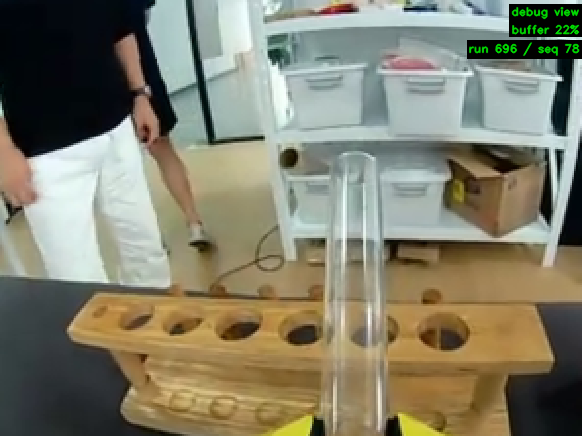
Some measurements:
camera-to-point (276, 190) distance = 1.6 meters.
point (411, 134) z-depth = 1.2 meters.
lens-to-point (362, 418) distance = 0.1 meters.
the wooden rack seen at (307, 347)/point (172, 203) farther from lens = Point (172, 203).
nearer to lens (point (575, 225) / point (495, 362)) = Point (495, 362).
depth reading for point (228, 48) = 3.1 meters.
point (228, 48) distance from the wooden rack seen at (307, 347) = 3.4 meters.
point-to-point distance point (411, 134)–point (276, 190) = 0.6 meters.
